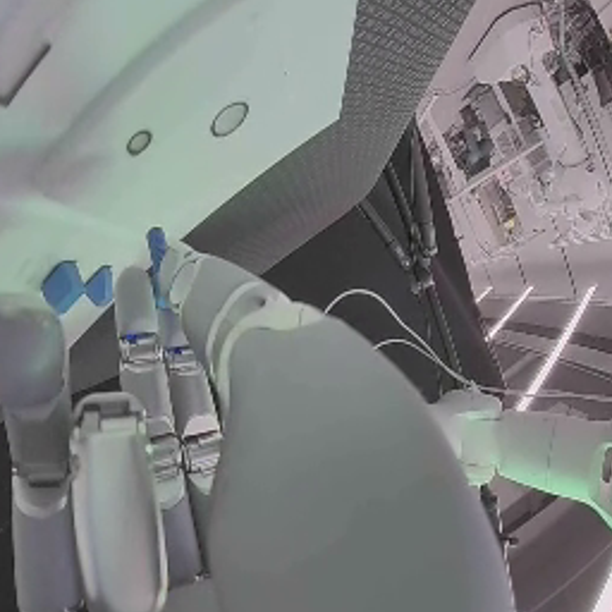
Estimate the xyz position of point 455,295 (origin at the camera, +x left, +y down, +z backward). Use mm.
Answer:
(-689, -57, -1435)

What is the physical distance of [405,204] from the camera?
0.740m

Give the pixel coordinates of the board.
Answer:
[58,49]

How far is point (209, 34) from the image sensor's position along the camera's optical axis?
0.108 m

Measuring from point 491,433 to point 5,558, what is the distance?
1009mm

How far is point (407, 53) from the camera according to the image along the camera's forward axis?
0.715 feet

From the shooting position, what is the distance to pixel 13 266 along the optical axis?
4.65 inches

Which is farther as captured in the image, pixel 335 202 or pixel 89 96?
pixel 335 202

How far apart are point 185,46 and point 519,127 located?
3.577 metres

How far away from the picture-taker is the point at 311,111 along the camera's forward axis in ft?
0.721

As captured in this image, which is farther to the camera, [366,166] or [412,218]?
[412,218]

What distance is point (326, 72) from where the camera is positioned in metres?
0.187

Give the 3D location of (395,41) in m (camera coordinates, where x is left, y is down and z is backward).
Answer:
(-0.064, -0.146, -0.198)

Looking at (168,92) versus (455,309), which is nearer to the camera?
(168,92)

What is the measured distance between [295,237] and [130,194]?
1.422ft

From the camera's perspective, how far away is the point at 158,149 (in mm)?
141

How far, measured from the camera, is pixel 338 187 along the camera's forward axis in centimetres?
45.1

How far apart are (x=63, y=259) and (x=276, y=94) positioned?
0.140 metres
